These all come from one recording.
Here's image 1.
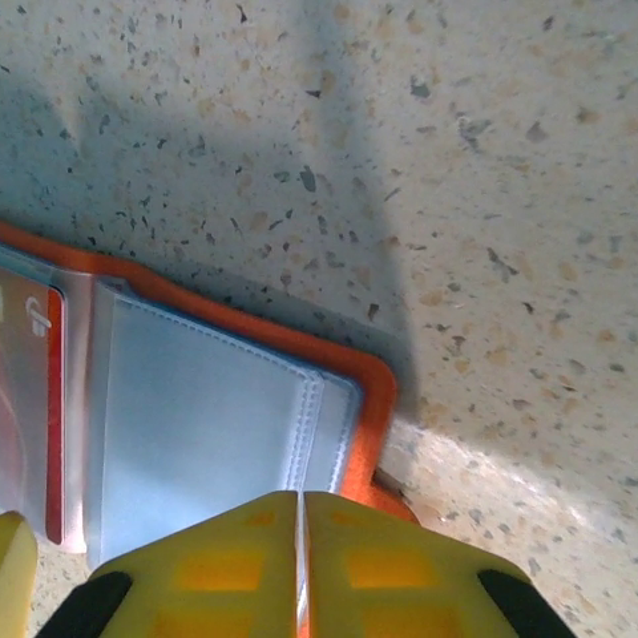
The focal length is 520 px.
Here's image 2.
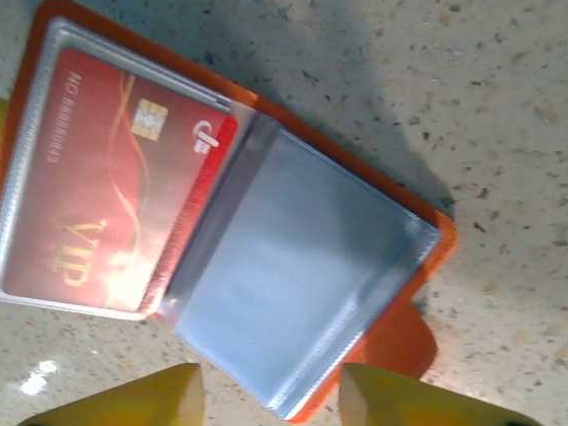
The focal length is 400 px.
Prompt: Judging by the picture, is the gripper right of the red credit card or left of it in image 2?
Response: right

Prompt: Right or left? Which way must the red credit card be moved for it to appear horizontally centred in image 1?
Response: right

